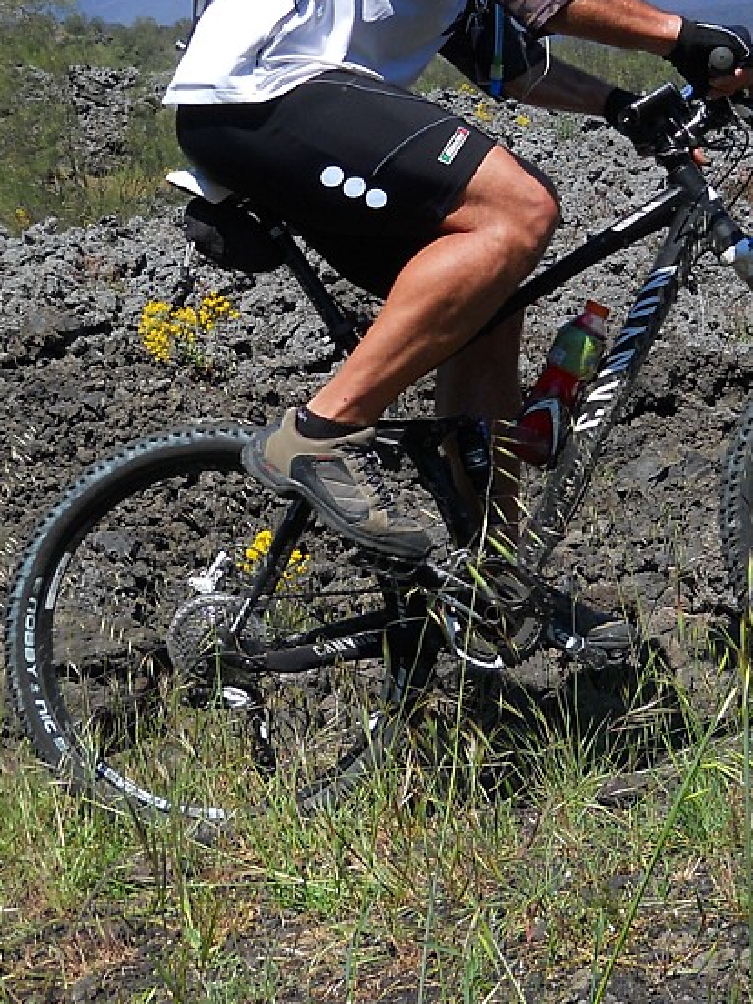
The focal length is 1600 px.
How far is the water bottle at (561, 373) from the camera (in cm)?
325.2
